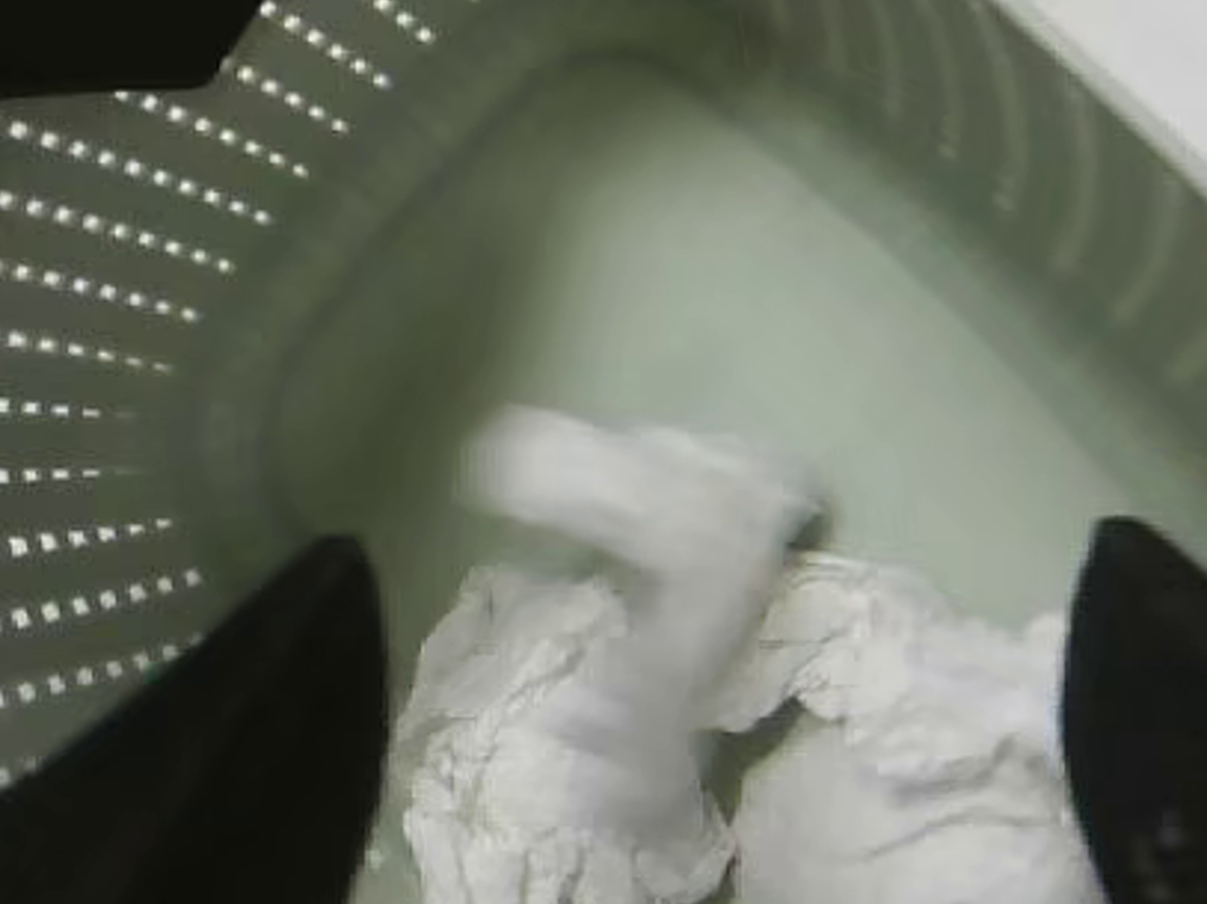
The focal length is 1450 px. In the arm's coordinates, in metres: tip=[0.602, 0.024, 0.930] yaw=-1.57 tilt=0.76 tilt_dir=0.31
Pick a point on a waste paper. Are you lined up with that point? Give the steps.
Waste paper: pixel (796, 846)
Where the gripper would land, going straight down: (925, 708)
Offset right in the image ~ -0.023 m
Offset up in the image ~ -0.021 m
Image right, in the arm's axes = (cos(yaw), sin(yaw)) = (cos(-1.57), sin(-1.57)) = (0.001, -1.000)
Image up, in the arm's axes = (-sin(yaw), cos(yaw)) = (1.000, 0.001)
Move = offset right * image right + offset up * image up = -0.023 * (0.001, -1.000) + (-0.021) * (1.000, 0.001) = (-0.021, 0.023) m
Target = tip + move = (0.602, 0.024) + (-0.021, 0.023) = (0.581, 0.047) m
Length of the move = sqrt((-0.021)**2 + 0.023**2) = 0.031 m
Lined up (within 0.02 m)? 0.031 >= 0.02, so no
